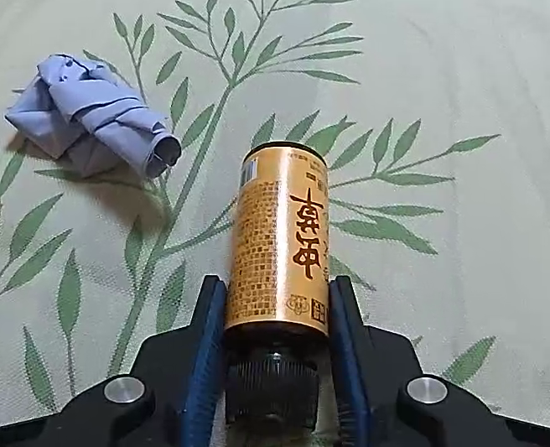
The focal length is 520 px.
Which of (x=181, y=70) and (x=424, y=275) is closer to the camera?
(x=424, y=275)

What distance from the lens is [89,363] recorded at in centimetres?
12.2

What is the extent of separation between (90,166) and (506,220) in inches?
5.17

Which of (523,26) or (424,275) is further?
(523,26)

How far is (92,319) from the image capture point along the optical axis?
12.9cm

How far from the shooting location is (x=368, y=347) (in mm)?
94

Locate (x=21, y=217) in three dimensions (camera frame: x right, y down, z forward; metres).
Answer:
(-0.078, 0.000, 0.146)

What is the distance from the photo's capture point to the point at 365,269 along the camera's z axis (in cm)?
13.9

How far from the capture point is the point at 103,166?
0.515ft

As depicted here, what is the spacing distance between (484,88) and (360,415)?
0.149m

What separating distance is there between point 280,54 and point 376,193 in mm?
73

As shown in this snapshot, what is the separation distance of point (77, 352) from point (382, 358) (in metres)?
0.077

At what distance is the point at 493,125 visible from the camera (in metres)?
0.172

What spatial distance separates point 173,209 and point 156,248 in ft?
0.046

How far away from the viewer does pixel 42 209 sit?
0.484ft

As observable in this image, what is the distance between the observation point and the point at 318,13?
208mm

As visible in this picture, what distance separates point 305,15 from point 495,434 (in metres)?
0.184

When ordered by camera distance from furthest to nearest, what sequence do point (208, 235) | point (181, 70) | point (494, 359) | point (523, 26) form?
point (523, 26), point (181, 70), point (208, 235), point (494, 359)

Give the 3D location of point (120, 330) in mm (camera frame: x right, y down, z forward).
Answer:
(-40, 28, 128)

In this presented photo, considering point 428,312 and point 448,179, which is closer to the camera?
point 428,312

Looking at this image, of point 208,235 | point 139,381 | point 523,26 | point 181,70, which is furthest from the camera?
point 523,26

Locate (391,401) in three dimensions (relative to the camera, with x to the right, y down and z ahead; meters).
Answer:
(0.019, 0.030, 0.081)

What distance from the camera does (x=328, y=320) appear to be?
109 mm
